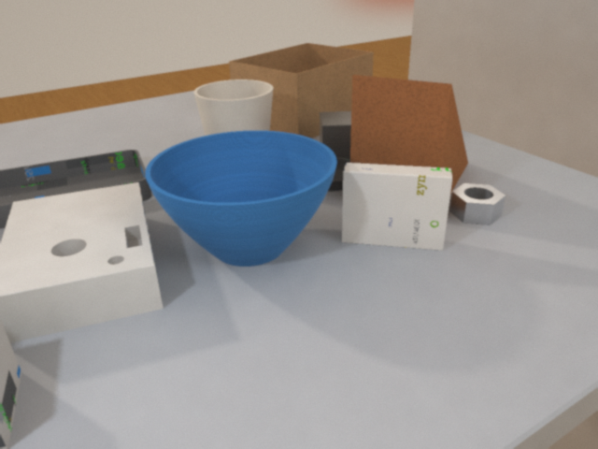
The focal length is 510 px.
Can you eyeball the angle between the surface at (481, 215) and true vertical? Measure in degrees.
about 0 degrees
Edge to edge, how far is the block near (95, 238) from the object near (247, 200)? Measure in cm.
about 1.8 cm
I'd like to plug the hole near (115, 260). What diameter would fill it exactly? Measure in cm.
about 1.1 cm
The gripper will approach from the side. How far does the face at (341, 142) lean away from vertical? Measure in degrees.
about 0 degrees
